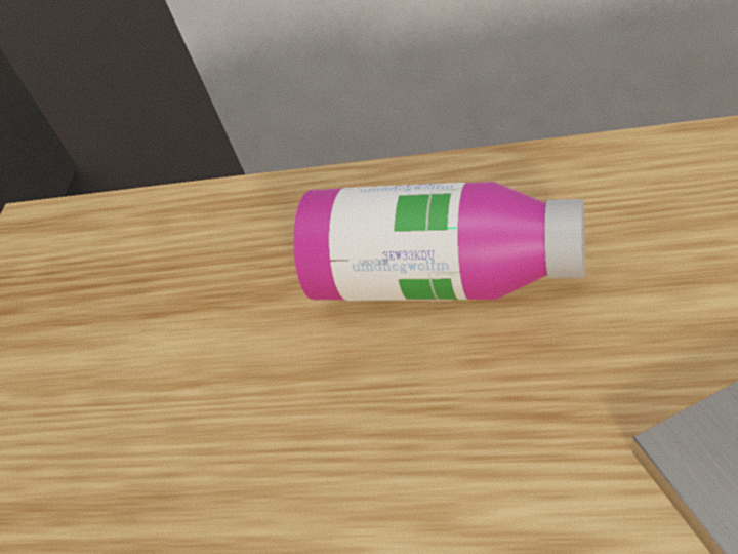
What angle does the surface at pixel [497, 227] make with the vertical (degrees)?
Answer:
~53°
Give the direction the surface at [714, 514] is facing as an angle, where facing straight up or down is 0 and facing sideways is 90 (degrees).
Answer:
~0°
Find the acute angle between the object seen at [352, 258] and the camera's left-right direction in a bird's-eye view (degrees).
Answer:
~10°
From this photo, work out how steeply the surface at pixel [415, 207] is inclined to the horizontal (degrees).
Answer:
~7°
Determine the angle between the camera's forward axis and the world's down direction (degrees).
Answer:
~43°
